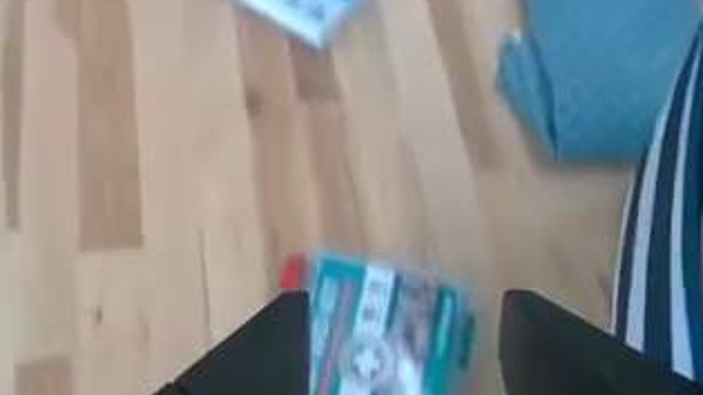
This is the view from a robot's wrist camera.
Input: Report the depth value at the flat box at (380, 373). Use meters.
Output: 0.469 m
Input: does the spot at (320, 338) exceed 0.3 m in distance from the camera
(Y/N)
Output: Y
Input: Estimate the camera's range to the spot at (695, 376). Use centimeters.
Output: 28.6 cm
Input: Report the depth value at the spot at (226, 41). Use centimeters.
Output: 62.7 cm
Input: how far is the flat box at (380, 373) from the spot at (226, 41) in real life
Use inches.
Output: 12.7 in
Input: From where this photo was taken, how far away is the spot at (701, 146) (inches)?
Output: 13.3 in
